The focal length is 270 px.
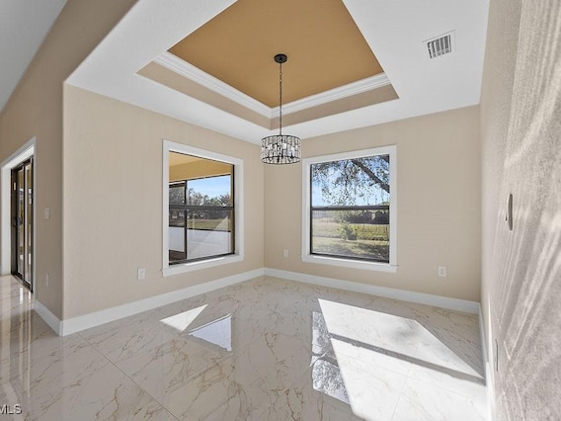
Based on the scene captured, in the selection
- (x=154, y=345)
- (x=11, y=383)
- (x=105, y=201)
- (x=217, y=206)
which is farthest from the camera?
(x=217, y=206)

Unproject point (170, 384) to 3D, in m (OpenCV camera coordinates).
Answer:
(-0.77, 1.22, 1.89)

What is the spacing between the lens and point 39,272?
3.11m

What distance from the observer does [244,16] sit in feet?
7.45

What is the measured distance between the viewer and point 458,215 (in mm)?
3414

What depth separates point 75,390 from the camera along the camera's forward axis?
70.5 inches

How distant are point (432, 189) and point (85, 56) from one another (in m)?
3.92

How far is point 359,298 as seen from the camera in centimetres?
379

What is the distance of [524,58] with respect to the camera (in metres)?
0.85

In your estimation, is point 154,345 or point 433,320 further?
point 433,320

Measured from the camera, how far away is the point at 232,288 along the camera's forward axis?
168 inches

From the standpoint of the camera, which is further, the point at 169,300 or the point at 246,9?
the point at 169,300

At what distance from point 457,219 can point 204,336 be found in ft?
10.4

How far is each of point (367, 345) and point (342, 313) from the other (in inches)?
29.0

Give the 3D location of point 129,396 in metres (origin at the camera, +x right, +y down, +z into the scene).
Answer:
(-0.99, 1.22, 1.76)

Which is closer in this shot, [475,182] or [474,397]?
[474,397]

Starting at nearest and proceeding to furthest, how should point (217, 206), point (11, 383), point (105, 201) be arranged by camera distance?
point (11, 383), point (105, 201), point (217, 206)

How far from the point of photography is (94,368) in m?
2.05

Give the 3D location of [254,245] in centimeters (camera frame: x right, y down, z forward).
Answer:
(-49, 64, 500)

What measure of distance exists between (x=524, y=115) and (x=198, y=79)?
121 inches

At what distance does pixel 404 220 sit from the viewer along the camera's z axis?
12.4 ft

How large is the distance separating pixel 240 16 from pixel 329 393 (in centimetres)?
294

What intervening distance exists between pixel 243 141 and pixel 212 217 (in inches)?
56.0
